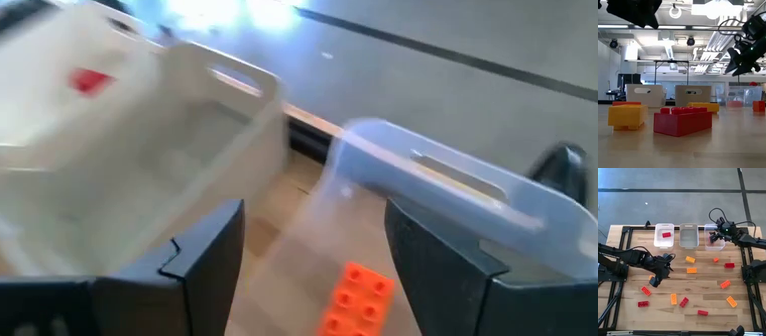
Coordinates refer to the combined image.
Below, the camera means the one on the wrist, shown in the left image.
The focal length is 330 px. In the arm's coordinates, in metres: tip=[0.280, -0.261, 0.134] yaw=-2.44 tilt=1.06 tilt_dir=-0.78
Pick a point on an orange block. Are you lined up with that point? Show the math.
Orange block: pixel (361, 295)
Spot straight below the gripper: (334, 302)
Offset right in the picture ≈ 0.016 m
Offset up in the picture ≈ 0.005 m
Picture right, in the arm's axes = (cos(yaw), sin(yaw)) = (cos(-2.44), sin(-2.44)) = (-0.764, -0.645)
Picture up, in the arm's axes = (-sin(yaw), cos(yaw)) = (0.645, -0.764)
Move = offset right × picture right + offset up × picture up = 0.016 × (-0.764, -0.645) + 0.005 × (0.645, -0.764) = (-0.009, -0.014) m
Goal = tip + move = (0.280, -0.261) + (-0.009, -0.014) = (0.271, -0.275) m
Distance to move = √((-0.009)² + (-0.014)²) = 0.017 m
Lined up (within 0.02 m)? 0.017 < 0.02, so yes
